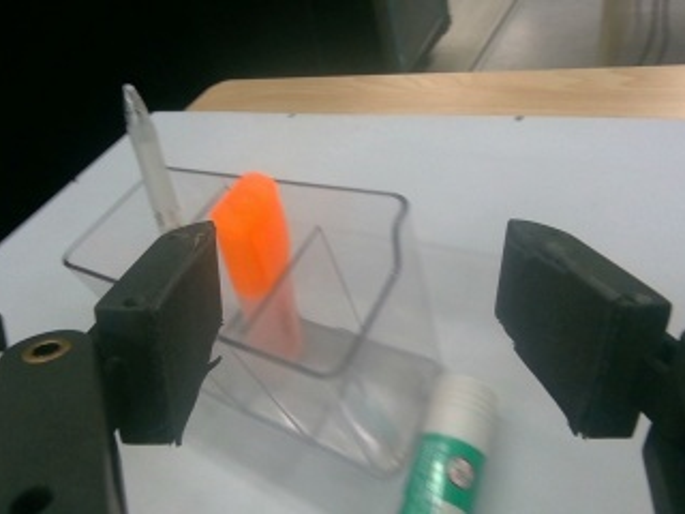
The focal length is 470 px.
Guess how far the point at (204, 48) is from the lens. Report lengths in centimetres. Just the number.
126.0
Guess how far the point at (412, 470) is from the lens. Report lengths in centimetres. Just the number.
17.0
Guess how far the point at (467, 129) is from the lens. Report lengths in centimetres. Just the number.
34.0
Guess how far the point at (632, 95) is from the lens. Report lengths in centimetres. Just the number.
34.9
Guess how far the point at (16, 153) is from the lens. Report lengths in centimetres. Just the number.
91.3
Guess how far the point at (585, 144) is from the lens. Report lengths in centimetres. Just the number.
29.6
